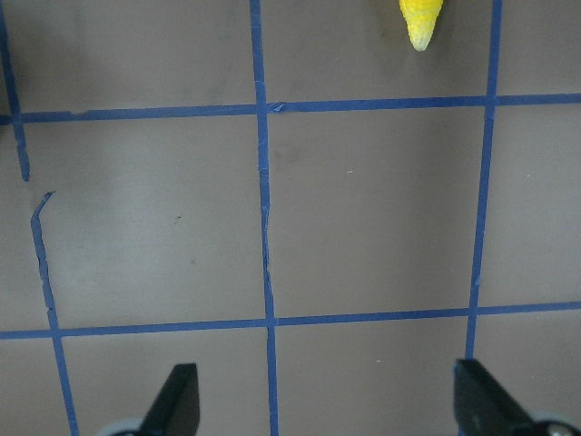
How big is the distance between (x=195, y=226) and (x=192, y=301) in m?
0.09

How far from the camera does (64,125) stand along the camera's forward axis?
0.42m

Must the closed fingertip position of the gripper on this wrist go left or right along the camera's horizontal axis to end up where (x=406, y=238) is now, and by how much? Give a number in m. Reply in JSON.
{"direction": "right", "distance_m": 0.115}

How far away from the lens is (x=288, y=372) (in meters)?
0.51

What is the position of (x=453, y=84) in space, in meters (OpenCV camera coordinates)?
(0.164, -0.136, 0.427)

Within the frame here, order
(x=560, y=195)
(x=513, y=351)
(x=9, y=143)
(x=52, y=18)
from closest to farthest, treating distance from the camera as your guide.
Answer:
1. (x=52, y=18)
2. (x=9, y=143)
3. (x=560, y=195)
4. (x=513, y=351)

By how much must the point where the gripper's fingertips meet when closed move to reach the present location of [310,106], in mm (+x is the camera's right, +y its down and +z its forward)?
(7, -172, 266)

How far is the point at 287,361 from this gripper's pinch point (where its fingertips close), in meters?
0.36

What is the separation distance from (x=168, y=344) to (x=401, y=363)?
278 mm

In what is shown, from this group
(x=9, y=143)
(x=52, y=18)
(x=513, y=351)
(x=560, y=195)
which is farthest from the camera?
(x=513, y=351)

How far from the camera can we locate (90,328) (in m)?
0.48

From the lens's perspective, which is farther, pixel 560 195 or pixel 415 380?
pixel 415 380

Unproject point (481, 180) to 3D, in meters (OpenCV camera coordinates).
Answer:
(0.205, -0.042, 0.454)

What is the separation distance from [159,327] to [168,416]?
1.299ft

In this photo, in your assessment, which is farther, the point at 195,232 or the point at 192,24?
the point at 195,232

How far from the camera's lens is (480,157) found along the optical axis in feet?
1.47

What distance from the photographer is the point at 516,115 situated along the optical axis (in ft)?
1.44

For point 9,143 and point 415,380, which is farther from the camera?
point 415,380

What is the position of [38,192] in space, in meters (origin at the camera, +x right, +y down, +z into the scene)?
(-0.263, -0.029, 0.437)

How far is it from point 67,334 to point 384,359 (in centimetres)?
37.0

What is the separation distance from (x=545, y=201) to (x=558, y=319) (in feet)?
0.49

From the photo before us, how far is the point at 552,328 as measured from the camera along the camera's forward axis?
0.51m

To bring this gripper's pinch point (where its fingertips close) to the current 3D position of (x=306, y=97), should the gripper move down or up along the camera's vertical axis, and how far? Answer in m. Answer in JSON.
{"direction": "up", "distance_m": 0.180}

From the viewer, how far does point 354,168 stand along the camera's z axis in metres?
0.45

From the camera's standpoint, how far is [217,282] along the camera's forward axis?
18.56 inches

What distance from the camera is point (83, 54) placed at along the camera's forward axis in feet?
1.33

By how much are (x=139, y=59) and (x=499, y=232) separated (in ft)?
1.38
